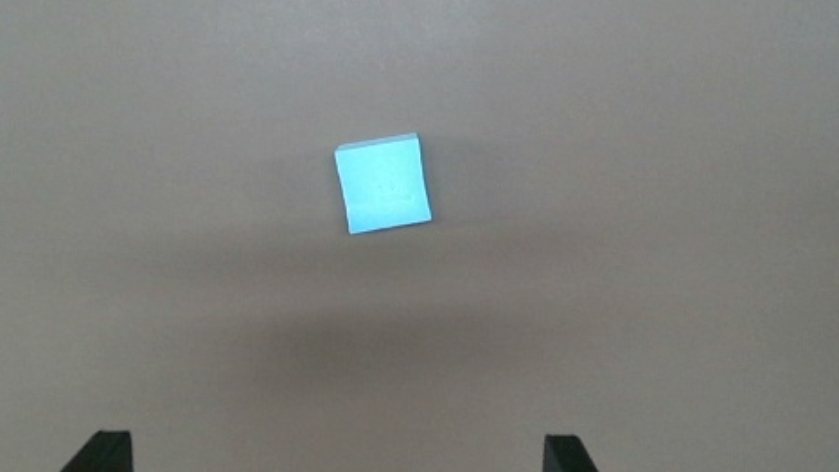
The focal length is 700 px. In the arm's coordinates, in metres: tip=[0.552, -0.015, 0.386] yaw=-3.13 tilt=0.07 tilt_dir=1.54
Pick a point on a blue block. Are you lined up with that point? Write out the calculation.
Blue block: pixel (381, 169)
Spot straight below the gripper: (371, 198)
Gap right in the picture ≈ 0.008 m
Gap up in the picture ≈ 0.021 m
Picture right, in the arm's axes = (cos(yaw), sin(yaw)) = (cos(-3.13), sin(-3.13)) = (-1.000, -0.012)
Picture up, in the arm's axes = (-sin(yaw), cos(yaw)) = (0.012, -1.000)
Move = gap right * picture right + gap up * picture up = 0.008 * (-1.000, -0.012) + 0.021 * (0.012, -1.000) = (-0.008, -0.021) m
Target = tip + move = (0.552, -0.015) + (-0.008, -0.021) = (0.544, -0.036) m
Distance to move = sqrt((-0.008)^2 + (-0.021)^2) = 0.022 m
Lined up (within 0.02 m)? 0.022 >= 0.02, so no
